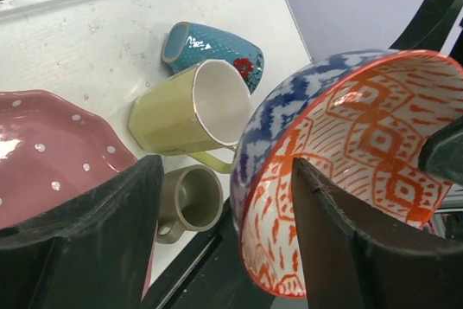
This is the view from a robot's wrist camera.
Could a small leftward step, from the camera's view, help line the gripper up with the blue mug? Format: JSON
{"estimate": "yes"}
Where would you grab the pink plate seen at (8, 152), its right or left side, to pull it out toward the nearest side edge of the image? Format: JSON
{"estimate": "left"}
